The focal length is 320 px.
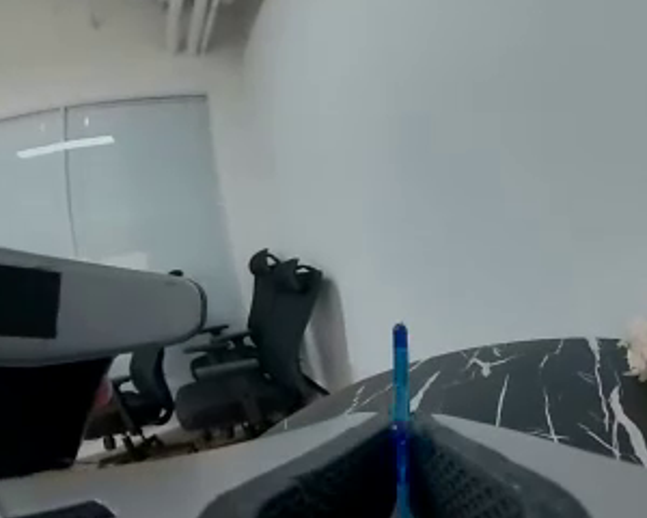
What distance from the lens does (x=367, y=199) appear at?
1209mm

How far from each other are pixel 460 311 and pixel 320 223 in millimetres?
941

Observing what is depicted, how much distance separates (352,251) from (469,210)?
2.237 feet

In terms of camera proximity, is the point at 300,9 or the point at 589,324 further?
the point at 300,9

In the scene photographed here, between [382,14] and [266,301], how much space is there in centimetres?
181.6

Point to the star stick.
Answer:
(402, 359)

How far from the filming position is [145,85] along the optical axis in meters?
2.487

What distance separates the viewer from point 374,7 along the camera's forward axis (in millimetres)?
945

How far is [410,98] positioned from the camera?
88.1 centimetres

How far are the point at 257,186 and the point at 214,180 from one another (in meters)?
0.407

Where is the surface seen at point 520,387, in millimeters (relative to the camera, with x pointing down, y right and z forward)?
(225, 325, 468)

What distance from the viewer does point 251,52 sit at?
2.326 m

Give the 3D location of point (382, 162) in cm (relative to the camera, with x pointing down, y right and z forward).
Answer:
(-32.9, 19.5, 107.6)

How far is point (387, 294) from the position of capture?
1215mm

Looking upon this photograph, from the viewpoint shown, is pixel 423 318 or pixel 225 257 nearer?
pixel 423 318

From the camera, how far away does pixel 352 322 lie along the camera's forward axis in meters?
1.546

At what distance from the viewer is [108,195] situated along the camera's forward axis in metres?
2.395

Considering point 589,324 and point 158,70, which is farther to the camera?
point 158,70
